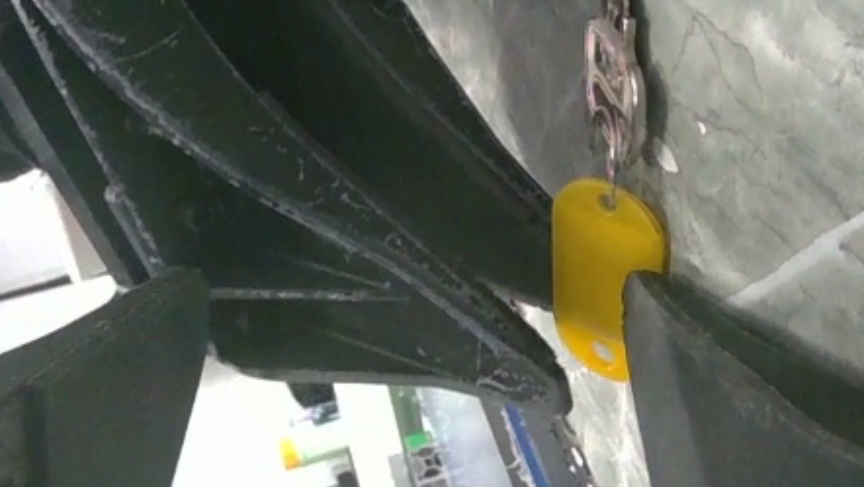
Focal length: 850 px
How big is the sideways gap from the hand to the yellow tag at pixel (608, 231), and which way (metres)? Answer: right 0.035 metres
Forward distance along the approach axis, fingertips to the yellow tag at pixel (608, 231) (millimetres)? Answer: 8 millimetres
